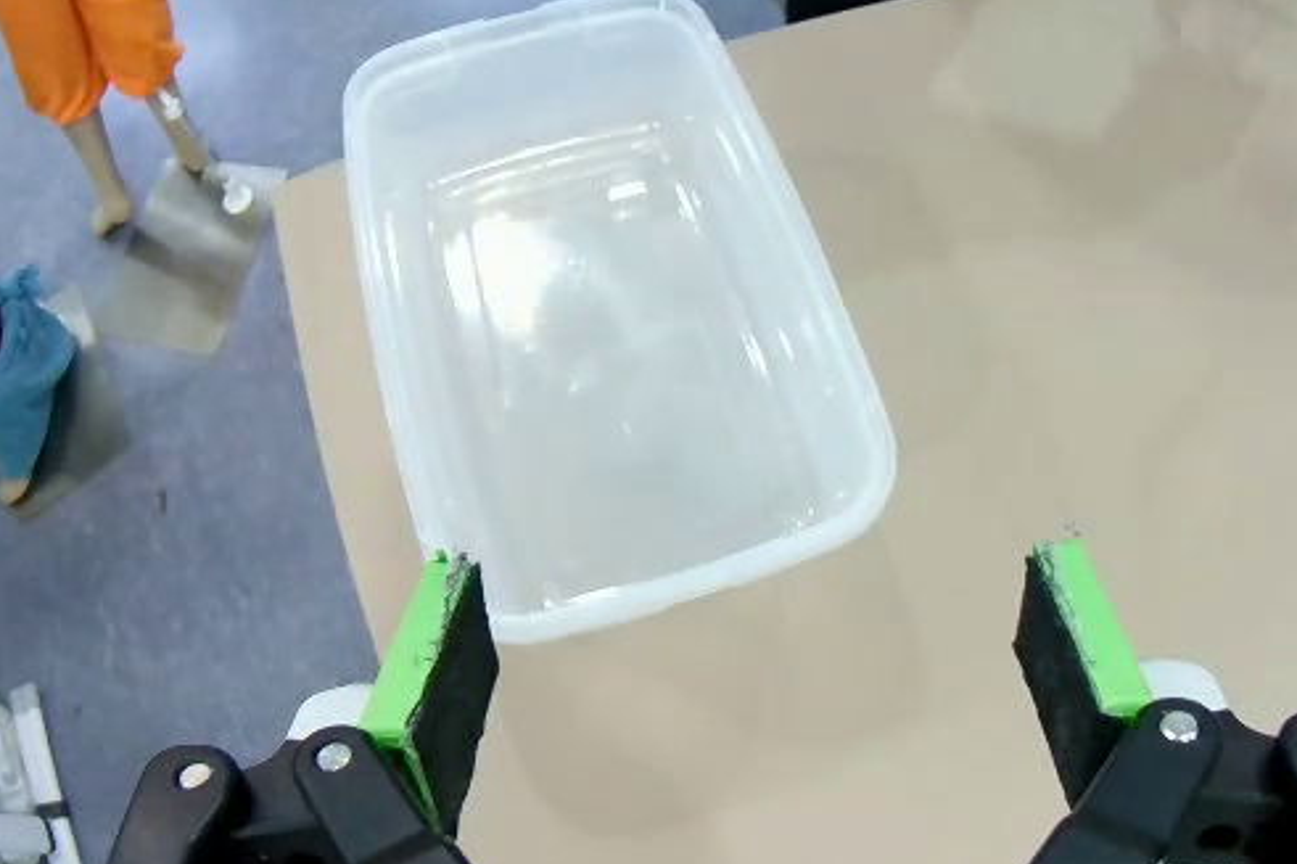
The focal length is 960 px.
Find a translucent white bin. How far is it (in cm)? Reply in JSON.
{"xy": [637, 418], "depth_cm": 52.7}
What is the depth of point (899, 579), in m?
0.50
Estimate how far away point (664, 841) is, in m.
0.43
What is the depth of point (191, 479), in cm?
136.4
